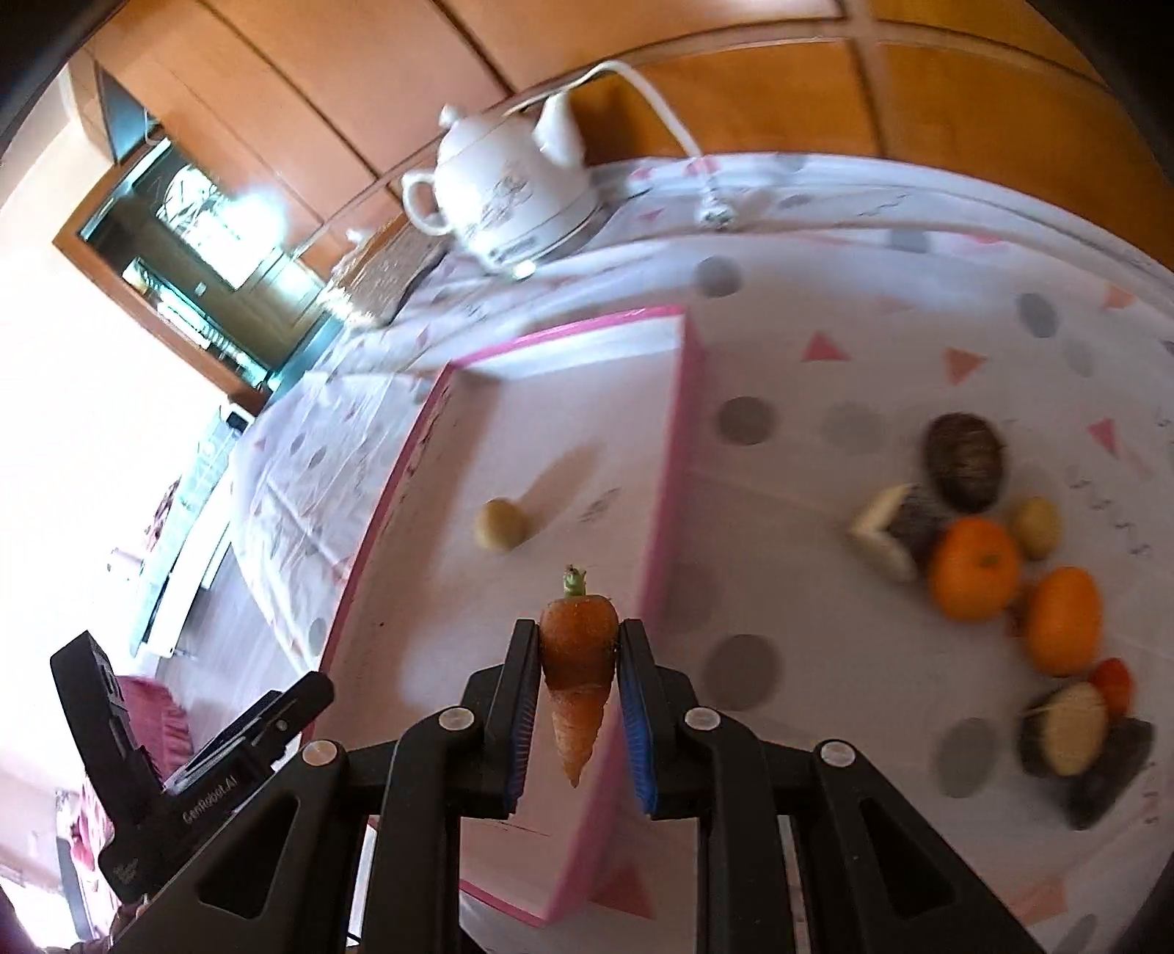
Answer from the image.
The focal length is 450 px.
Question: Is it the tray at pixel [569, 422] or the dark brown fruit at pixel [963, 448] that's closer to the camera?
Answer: The dark brown fruit

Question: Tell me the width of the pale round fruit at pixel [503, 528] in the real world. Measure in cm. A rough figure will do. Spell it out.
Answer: Three centimetres

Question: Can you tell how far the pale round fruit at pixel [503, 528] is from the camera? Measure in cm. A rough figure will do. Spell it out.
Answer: Twenty-two centimetres

